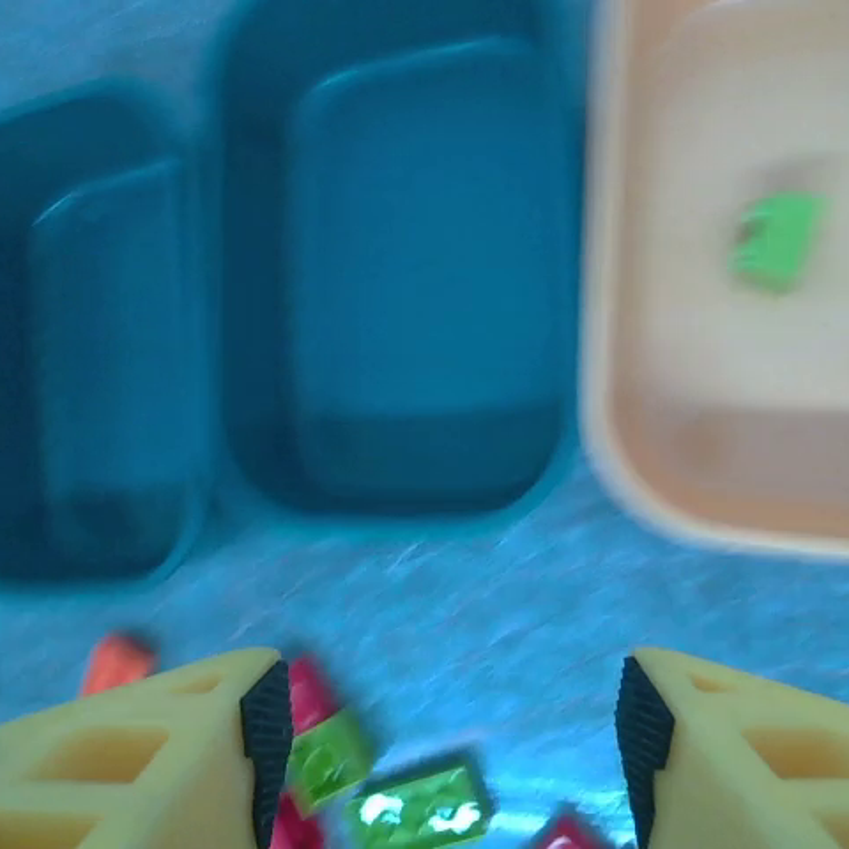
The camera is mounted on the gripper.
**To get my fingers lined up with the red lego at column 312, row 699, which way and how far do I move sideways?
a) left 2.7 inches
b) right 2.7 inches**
a)

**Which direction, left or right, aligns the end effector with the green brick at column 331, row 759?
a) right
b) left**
b)

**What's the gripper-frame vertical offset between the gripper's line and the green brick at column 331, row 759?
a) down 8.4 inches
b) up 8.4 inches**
a)

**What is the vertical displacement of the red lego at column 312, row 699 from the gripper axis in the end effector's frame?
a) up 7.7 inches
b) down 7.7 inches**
b)

